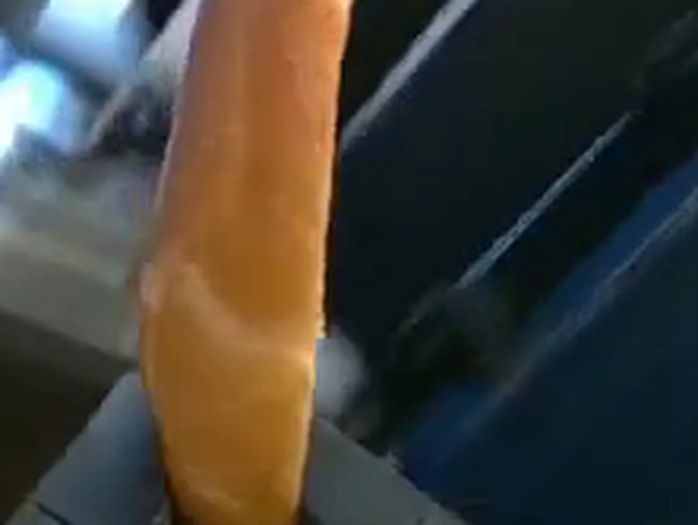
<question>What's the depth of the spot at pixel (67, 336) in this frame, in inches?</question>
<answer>13 in</answer>
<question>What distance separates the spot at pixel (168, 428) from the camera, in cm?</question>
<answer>8 cm</answer>
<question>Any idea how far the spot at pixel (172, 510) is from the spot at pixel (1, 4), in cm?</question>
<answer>99 cm</answer>
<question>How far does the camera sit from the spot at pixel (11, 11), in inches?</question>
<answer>38 in</answer>
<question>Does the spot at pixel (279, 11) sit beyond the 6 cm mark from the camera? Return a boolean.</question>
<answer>true</answer>
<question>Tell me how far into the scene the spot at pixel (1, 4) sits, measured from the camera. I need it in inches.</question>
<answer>38 in</answer>
